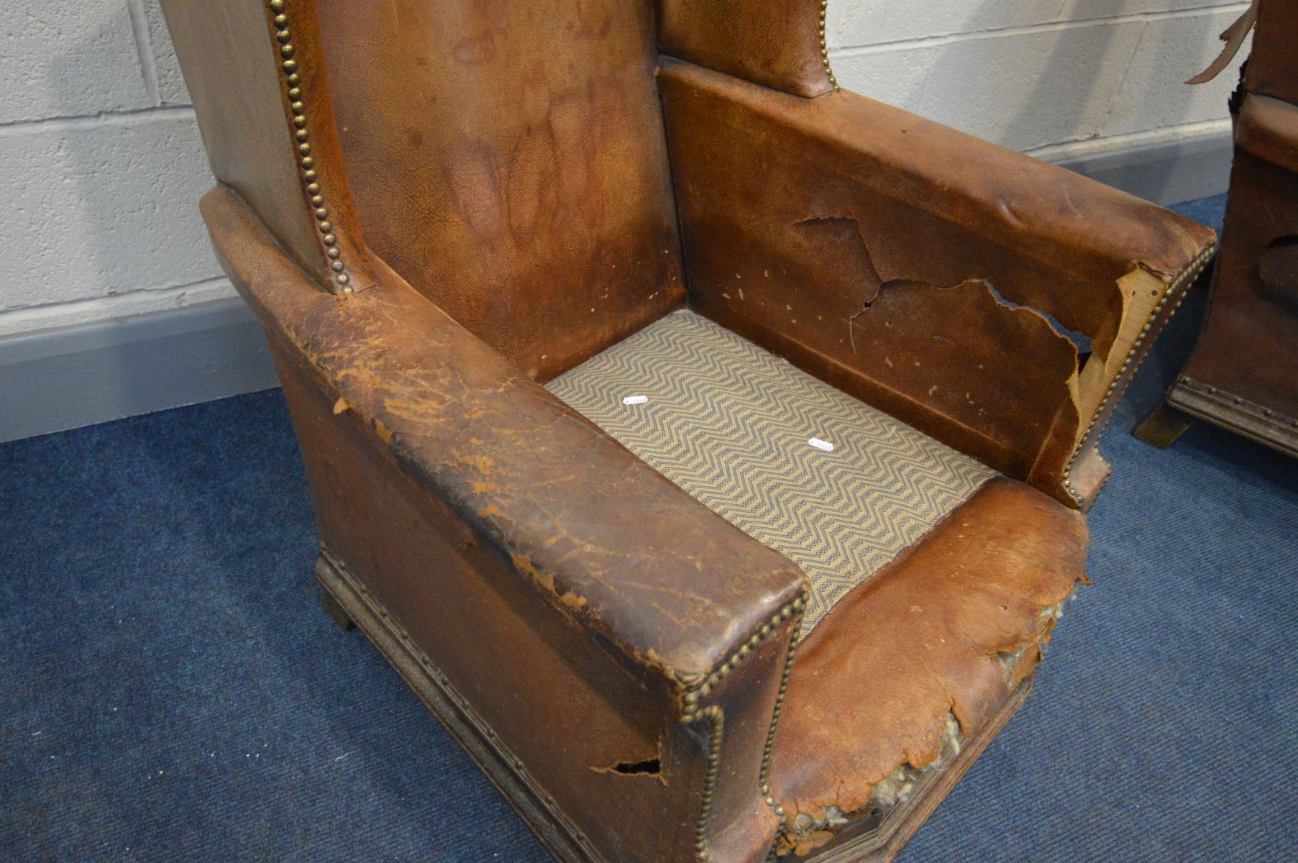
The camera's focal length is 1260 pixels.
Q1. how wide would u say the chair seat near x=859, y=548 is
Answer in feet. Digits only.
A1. 1.7

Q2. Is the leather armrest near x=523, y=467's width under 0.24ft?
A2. no

